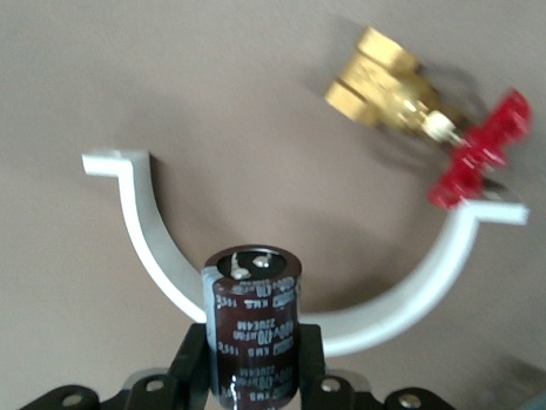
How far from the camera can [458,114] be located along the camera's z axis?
0.595 feet

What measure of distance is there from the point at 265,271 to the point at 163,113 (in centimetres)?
11.9

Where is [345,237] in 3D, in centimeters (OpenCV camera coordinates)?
(3.6, 1.6, 22.4)

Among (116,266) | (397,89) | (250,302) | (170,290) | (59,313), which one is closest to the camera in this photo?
(250,302)

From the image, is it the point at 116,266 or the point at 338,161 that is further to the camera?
the point at 116,266

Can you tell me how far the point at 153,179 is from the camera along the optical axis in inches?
9.35

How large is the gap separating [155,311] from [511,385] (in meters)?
0.194

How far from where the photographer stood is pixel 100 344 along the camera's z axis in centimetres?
28.0

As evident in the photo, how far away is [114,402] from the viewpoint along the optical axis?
12.1 cm

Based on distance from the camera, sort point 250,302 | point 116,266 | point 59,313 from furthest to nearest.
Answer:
point 59,313, point 116,266, point 250,302

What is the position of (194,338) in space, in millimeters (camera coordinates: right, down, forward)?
(-26, 43, 149)

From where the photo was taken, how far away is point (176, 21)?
209 millimetres

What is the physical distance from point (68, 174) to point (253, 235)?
10.6 cm

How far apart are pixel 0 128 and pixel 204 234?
12.6 centimetres

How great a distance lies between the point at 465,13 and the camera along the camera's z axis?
0.597 ft

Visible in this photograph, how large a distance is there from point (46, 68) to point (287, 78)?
0.124 meters

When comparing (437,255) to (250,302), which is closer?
(250,302)

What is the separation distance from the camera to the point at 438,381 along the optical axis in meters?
0.238

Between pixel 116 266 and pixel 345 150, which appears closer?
pixel 345 150

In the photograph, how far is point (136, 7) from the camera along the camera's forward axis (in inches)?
8.29

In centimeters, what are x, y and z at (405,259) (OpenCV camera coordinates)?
(6.5, 2.6, 22.1)

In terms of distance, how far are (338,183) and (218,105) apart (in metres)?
0.068

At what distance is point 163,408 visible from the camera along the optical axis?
0.109m
